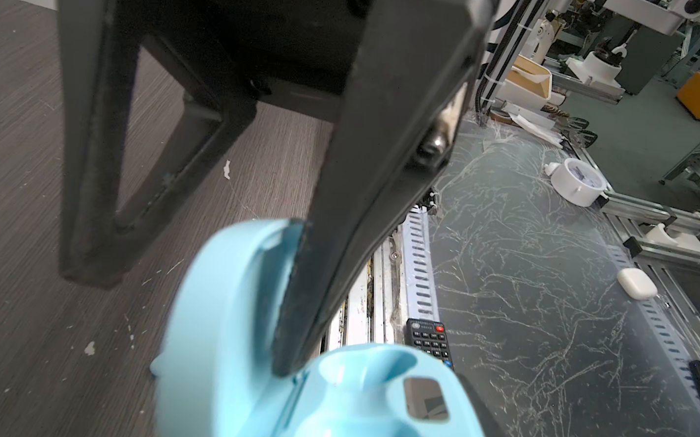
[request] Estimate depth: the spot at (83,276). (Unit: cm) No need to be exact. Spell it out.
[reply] nine centimetres
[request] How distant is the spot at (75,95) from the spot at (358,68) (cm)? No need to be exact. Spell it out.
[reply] seven centimetres
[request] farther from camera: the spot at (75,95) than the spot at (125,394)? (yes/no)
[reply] no
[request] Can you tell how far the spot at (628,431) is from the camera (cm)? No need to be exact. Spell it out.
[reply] thirty-five centimetres
